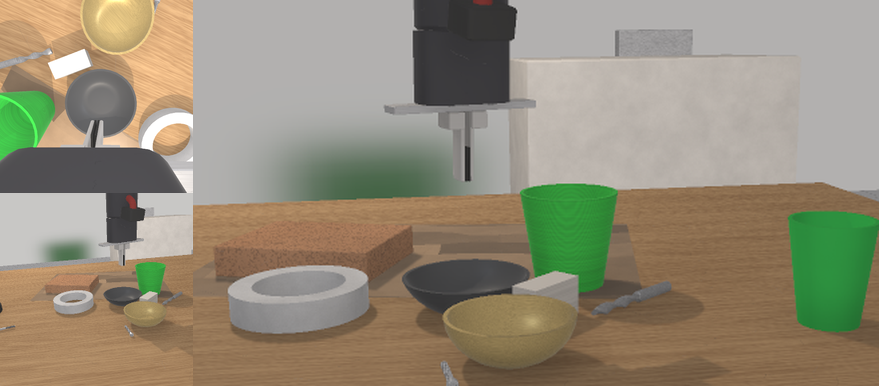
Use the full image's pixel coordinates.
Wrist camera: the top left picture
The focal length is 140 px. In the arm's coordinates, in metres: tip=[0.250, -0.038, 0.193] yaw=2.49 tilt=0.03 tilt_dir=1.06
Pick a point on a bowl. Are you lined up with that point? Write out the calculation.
Bowl: pixel (101, 101)
Spot straight below the gripper: (102, 100)
Gap right in the picture ≈ -0.002 m
Gap up in the picture ≈ -0.003 m
Picture right, in the arm's axes = (cos(yaw), sin(yaw)) = (cos(2.49), sin(2.49)) = (-0.795, 0.606)
Picture up, in the arm's axes = (-sin(yaw), cos(yaw)) = (-0.606, -0.795)
Move = gap right * picture right + gap up * picture up = -0.002 * (-0.795, 0.606) + (-0.003) * (-0.606, -0.795) = (0.003, 0.001) m
Goal = tip + move = (0.250, -0.038) + (0.003, 0.001) = (0.253, -0.037) m
Length of the move = sqrt(0.003^2 + 0.001^2) = 0.003 m
Lined up (within 0.02 m)? 0.003 < 0.02, so yes
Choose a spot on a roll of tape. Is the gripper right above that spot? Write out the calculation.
Roll of tape: pixel (174, 116)
Spot straight below the gripper: (102, 100)
Gap right in the picture ≈ 0.113 m
Gap up in the picture ≈ -0.022 m
Picture right, in the arm's axes = (cos(yaw), sin(yaw)) = (cos(2.49), sin(2.49)) = (-0.795, 0.606)
Picture up, in the arm's axes = (-sin(yaw), cos(yaw)) = (-0.606, -0.795)
Move = gap right * picture right + gap up * picture up = 0.113 * (-0.795, 0.606) + (-0.022) * (-0.606, -0.795) = (-0.077, 0.086) m
Goal = tip + move = (0.250, -0.038) + (-0.077, 0.086) = (0.173, 0.048) m
Length of the move = sqrt((-0.077)^2 + 0.086^2) = 0.115 m
Lined up (within 0.02 m)? 0.115 >= 0.02, so no
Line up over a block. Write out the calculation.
Block: pixel (71, 64)
Spot straight below the gripper: (102, 100)
Gap right in the picture ≈ -0.041 m
Gap up in the picture ≈ 0.058 m
Picture right, in the arm's axes = (cos(yaw), sin(yaw)) = (cos(2.49), sin(2.49)) = (-0.795, 0.606)
Picture up, in the arm's axes = (-sin(yaw), cos(yaw)) = (-0.606, -0.795)
Move = gap right * picture right + gap up * picture up = -0.041 * (-0.795, 0.606) + 0.058 * (-0.606, -0.795) = (-0.003, -0.071) m
Goal = tip + move = (0.250, -0.038) + (-0.003, -0.071) = (0.247, -0.109) m
Length of the move = sqrt((-0.003)^2 + (-0.071)^2) = 0.071 m
Already lined up (within 0.02 m)? 0.071 >= 0.02, so no
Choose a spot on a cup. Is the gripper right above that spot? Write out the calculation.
Cup: pixel (3, 122)
Spot straight below the gripper: (102, 100)
Gap right in the picture ≈ -0.143 m
Gap up in the picture ≈ -0.025 m
Picture right, in the arm's axes = (cos(yaw), sin(yaw)) = (cos(2.49), sin(2.49)) = (-0.795, 0.606)
Picture up, in the arm's axes = (-sin(yaw), cos(yaw)) = (-0.606, -0.795)
Move = gap right * picture right + gap up * picture up = -0.143 * (-0.795, 0.606) + (-0.025) * (-0.606, -0.795) = (0.129, -0.067) m
Goal = tip + move = (0.250, -0.038) + (0.129, -0.067) = (0.379, -0.105) m
Length of the move = sqrt(0.129^2 + (-0.067)^2) = 0.145 m
Lined up (within 0.02 m)? 0.145 >= 0.02, so no
